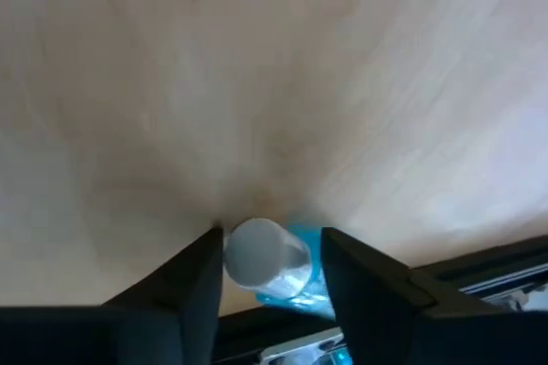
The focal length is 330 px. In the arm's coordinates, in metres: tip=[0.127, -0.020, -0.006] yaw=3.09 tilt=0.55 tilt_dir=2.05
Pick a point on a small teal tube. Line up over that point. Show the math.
Small teal tube: at (291, 289)
Going straight down, the gripper lands at: (271, 239)
Offset right in the image ≈ 0.000 m
Offset up in the image ≈ -0.005 m
Image right, in the arm's axes = (cos(yaw), sin(yaw)) = (cos(3.09), sin(3.09)) = (-0.999, 0.052)
Image up, in the arm's axes = (-sin(yaw), cos(yaw)) = (-0.052, -0.999)
Move = offset right × image right + offset up × image up = 0.000 × (-0.999, 0.052) + (-0.005) × (-0.052, -0.999) = (0.000, 0.005) m
New position = tip + move = (0.127, -0.020) + (0.000, 0.005) = (0.127, -0.015) m
Distance to move = √(0.000² + 0.005²) = 0.005 m
Lined up to begin with (within 0.02 m)? 0.005 < 0.02, so yes
